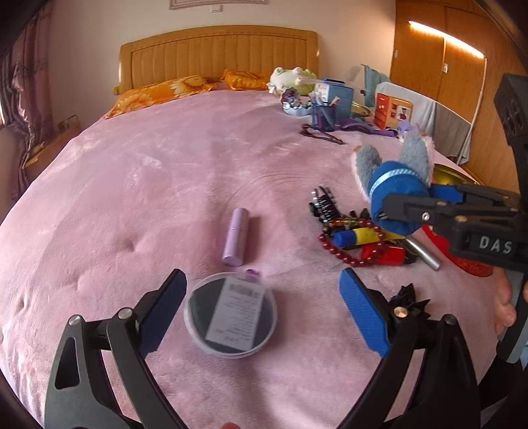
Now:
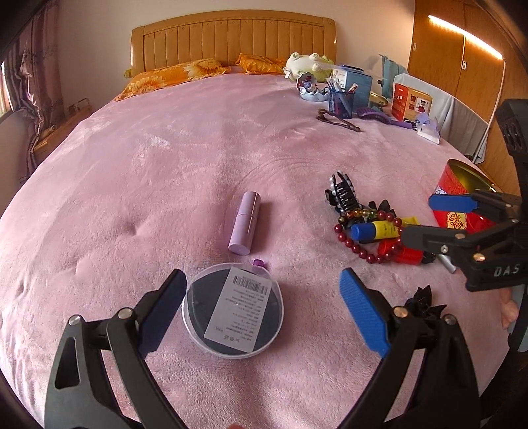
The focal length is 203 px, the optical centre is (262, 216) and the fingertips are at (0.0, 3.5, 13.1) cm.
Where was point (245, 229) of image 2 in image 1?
[237, 242]
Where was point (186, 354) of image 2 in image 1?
[190, 357]
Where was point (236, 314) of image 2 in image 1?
[234, 317]
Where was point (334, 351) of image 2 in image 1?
[325, 347]
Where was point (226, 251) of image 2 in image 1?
[221, 263]
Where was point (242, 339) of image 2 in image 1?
[240, 339]
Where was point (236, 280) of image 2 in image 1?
[232, 287]
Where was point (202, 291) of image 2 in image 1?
[202, 298]
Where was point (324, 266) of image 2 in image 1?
[310, 272]
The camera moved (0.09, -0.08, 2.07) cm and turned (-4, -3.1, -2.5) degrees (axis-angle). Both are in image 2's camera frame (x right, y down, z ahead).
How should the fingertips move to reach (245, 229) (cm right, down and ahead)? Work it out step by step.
Same point in image 1: (237, 242)
Lens distortion: small
With the camera's turn undone = (237, 242) rotated by (4, 3.1, 2.5) degrees = (247, 227)
Parallax in x = 247 - 245 = 2 px, too small to triangulate
Estimated depth ≈ 20.3 cm
Right of the camera = (x - centre x) × depth / focal length = (245 - 262) × 20.3 / 203 = -1.7 cm
Down from the camera = (y - centre y) × depth / focal length = (229 - 216) × 20.3 / 203 = 1.3 cm
Offset = (right, down, depth) - fingertips = (-1.7, 1.3, 20.3) - (0.0, 3.5, 13.1) = (-1.7, -2.2, 7.2) cm
If I closed now, would that point be between the fingertips? no
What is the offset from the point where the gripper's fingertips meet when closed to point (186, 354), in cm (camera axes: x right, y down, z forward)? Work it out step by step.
Same point in image 1: (190, 357)
Lens distortion: large, but it mostly cancels out here
With the camera's turn undone = (190, 357) rotated by (4, 3.1, 2.5) degrees = (200, 332)
Parallax in y = 332 - 354 = -22 px
Pixels from centre = 332 - 216 = 116 px
Depth = (focal length × move down - pixels from centre × move ahead) / parallax = (203 × (-0.08) - 116 × 2.07) / (-22) = (-16.24 - 240.12) / (-22) = -256.36 / (-22) = 11.7 cm
Right of the camera ≈ -5.5 cm
Down from the camera ≈ 10.3 cm
Offset = (right, down, depth) - fingertips = (-5.5, 10.3, 11.7) - (0.0, 3.5, 13.1) = (-5.5, 6.8, -1.4) cm
If I closed now, would that point be between the fingertips? no
